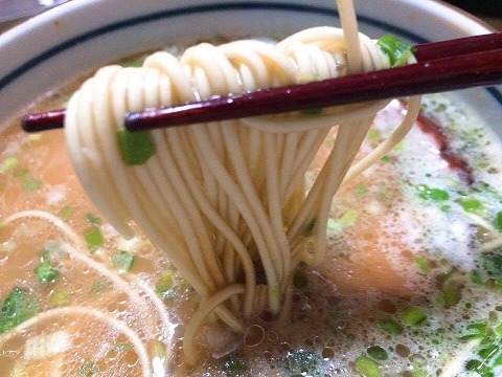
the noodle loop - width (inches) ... 3.3
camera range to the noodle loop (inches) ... 8.6
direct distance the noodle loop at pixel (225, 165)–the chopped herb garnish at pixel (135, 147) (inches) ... 1.0
